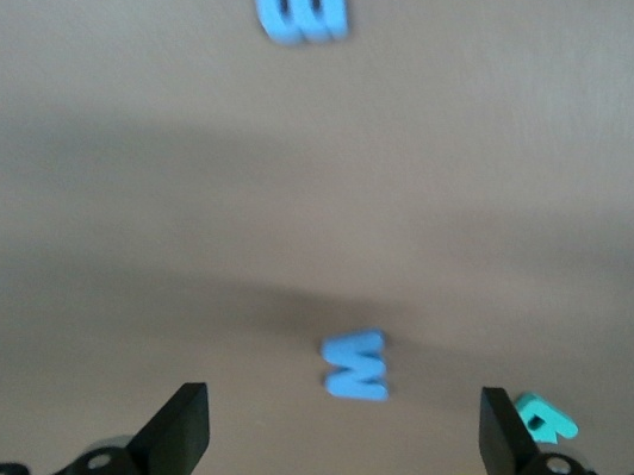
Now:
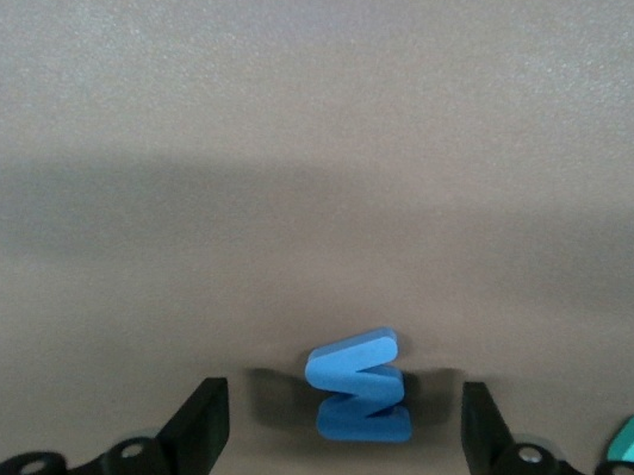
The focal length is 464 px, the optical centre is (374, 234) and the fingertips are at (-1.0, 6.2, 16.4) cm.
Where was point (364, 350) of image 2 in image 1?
[359, 341]
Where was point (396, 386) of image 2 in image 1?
[380, 365]
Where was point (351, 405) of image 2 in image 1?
[349, 374]
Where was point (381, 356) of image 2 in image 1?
[372, 345]
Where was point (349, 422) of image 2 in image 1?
[347, 384]
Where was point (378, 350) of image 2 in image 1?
[369, 342]
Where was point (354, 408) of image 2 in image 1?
[351, 376]
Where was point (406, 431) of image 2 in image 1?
[385, 393]
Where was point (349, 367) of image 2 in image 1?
[348, 351]
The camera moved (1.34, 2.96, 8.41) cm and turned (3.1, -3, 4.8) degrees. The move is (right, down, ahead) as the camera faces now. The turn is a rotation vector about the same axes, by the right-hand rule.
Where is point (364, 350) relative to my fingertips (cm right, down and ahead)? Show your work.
Match in image 1: (359, 341)
Lens distortion: small
Corrected for the turn = (359, 341) rotated by (-3.1, 3, -4.8) degrees = (393, 368)
Disparity in x = 393 - 364 = 29 px
Pixels from centre = 393 - 374 = 19 px
Depth = (focal length · move right - pixels from centre · move ahead) / disparity = (464 · 1.34 - 19 · 8.41) / 29 = (621.76 - 159.79) / 29 = 461.97 / 29 = 15.9 cm
Right of the camera = (x - centre x) · depth / focal length = (364 - 374) · 15.9 / 464 = -0.3 cm
Down from the camera = (y - centre y) · depth / focal length = (350 - 234) · 15.9 / 464 = 4.0 cm
Offset = (right, down, depth) - fingertips = (-0.3, 4.0, 15.9) - (-1.0, 6.2, 16.4) = (0.7, -2.2, -0.5) cm
Between the fingers? no
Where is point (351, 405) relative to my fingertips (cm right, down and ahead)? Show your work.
Match in image 1: (349, 374)
Lens distortion: small
Corrected for the turn = (349, 374) rotated by (-3.1, 3, -4.8) degrees = (386, 402)
Disparity in x = 386 - 351 = 35 px
Pixels from centre = 386 - 374 = 12 px
Depth = (focal length · move right - pixels from centre · move ahead) / disparity = (464 · 1.34 - 12 · 8.41) / 35 = (621.76 - 100.92) / 35 = 520.84 / 35 = 14.9 cm
Right of the camera = (x - centre x) · depth / focal length = (351 - 374) · 14.9 / 464 = -0.7 cm
Down from the camera = (y - centre y) · depth / focal length = (405 - 234) · 14.9 / 464 = 5.5 cm
Offset = (right, down, depth) - fingertips = (-0.7, 5.5, 14.9) - (-1.0, 6.2, 16.4) = (0.3, -0.7, -1.5) cm
Between the fingers? yes
